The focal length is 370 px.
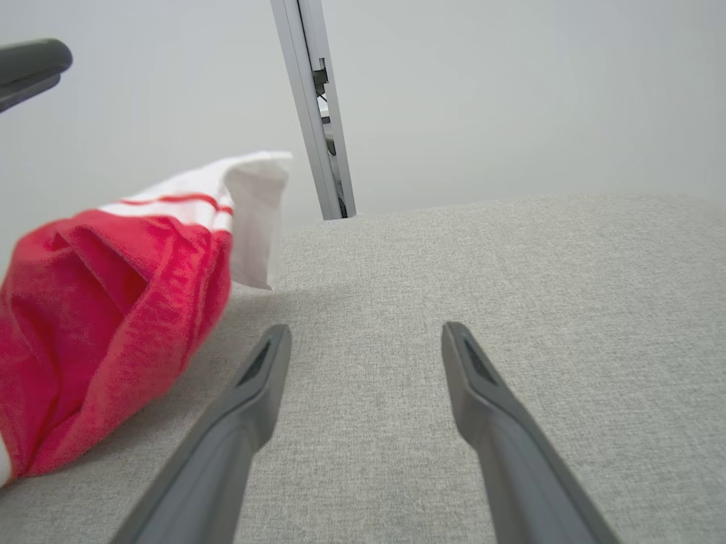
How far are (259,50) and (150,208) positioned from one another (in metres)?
0.517

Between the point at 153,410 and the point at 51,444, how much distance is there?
0.156ft

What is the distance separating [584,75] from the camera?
0.593 metres

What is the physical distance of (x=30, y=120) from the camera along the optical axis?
0.635 m

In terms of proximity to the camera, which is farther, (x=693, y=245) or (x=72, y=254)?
(x=693, y=245)

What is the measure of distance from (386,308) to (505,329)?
0.078 metres

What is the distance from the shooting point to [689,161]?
65.1cm

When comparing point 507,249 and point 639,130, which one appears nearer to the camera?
point 507,249

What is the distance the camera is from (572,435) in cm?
16.5

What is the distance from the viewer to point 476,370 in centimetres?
8.4

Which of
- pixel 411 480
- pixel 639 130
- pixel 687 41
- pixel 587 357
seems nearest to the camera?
pixel 411 480

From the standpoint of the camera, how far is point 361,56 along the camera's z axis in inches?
23.41

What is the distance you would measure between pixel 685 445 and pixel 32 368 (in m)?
0.294

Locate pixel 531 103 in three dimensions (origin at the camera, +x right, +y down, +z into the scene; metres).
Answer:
(0.270, -0.271, 0.619)

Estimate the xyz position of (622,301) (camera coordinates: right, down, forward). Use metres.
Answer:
(0.166, 0.019, 0.237)

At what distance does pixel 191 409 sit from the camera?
0.660 feet

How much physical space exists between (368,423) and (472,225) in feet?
0.781

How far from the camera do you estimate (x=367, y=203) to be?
0.724 metres

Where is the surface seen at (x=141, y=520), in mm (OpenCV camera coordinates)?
(-33, 37, 51)

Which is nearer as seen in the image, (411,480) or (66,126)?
(411,480)

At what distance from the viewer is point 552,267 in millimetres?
277

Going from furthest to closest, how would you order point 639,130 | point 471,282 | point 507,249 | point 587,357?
point 639,130, point 507,249, point 471,282, point 587,357

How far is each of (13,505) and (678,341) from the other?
0.358 m
